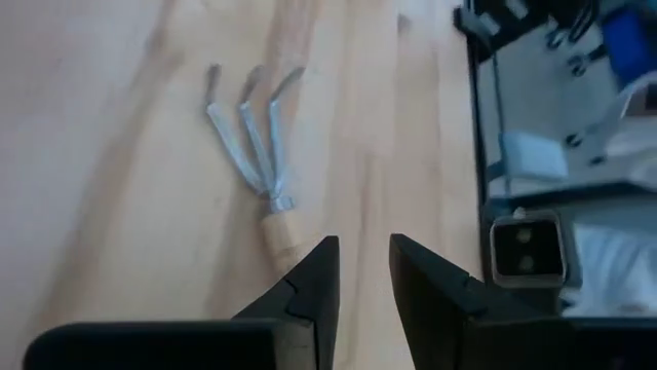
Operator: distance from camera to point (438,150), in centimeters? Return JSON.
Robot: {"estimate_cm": 25.6}
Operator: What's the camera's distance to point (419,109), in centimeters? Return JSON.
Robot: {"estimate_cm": 25.4}
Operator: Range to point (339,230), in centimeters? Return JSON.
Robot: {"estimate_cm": 17.8}
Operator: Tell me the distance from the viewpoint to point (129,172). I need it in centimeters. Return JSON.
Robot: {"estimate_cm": 12.6}
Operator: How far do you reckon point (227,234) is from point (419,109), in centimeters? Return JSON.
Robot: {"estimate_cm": 17.7}
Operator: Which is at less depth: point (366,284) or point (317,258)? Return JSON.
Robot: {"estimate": "point (317,258)"}
